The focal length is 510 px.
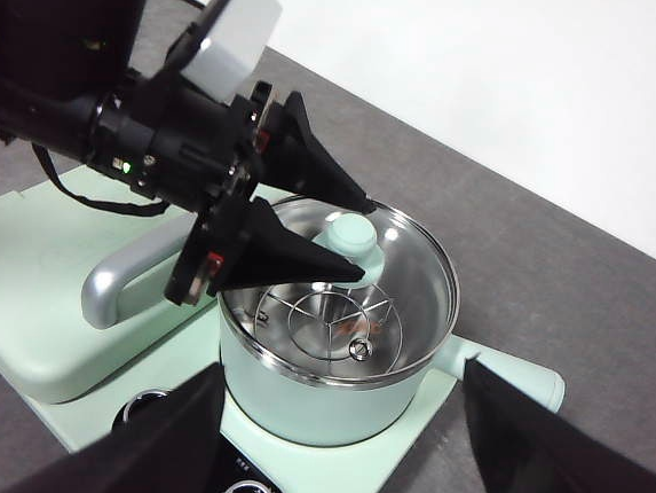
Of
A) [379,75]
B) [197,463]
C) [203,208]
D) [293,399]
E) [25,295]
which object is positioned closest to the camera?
[197,463]

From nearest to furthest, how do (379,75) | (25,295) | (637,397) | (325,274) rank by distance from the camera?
(325,274) → (25,295) → (637,397) → (379,75)

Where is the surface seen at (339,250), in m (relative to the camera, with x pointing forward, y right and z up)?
(0.299, 0.007, -0.002)

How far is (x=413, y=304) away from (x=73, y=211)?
0.895 ft

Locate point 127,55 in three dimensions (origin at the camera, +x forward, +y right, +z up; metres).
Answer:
(0.238, -0.090, 0.086)

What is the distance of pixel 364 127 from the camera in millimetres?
725

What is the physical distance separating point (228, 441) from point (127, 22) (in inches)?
9.79

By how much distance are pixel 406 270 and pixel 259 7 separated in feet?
0.674

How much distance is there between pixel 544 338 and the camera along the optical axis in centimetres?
50.6

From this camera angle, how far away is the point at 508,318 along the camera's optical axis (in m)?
0.518

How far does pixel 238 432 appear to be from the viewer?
0.344 m

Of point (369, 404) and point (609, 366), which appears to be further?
point (609, 366)

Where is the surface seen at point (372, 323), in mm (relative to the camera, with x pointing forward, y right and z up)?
(382, 33, -58)

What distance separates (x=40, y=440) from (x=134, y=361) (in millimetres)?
93

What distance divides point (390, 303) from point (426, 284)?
3.6 cm

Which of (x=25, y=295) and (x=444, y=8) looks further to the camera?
(x=444, y=8)

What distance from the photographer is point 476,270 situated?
560mm

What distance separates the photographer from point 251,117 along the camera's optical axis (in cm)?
25.5

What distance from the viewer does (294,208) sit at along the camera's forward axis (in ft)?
1.211

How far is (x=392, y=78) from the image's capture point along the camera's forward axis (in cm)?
73.2

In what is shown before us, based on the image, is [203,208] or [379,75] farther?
[379,75]

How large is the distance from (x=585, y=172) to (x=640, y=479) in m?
0.625

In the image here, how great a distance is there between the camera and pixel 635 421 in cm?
45.5
